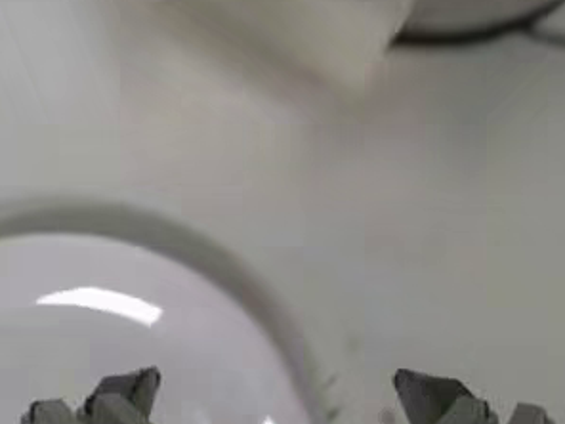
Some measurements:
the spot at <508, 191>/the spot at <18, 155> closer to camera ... spot at <18, 155>
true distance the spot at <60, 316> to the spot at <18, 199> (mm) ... 76
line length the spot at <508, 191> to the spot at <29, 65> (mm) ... 349
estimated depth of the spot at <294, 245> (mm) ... 425
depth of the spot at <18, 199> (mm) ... 373
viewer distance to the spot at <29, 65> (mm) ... 382
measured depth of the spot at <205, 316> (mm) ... 380
